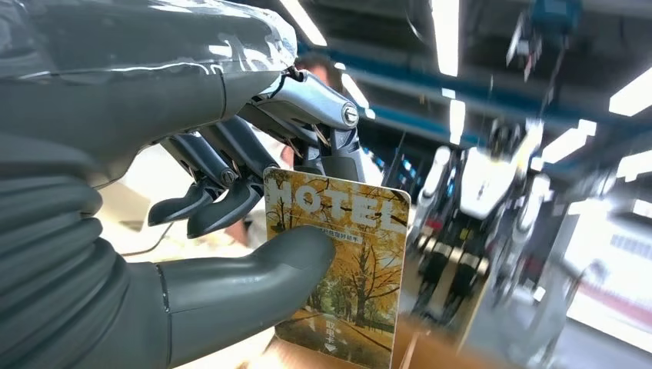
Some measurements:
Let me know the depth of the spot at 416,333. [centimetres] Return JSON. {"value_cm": 23.4}
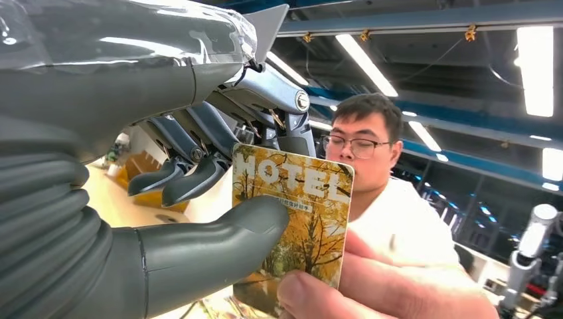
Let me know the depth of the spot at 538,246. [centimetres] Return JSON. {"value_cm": 136.6}
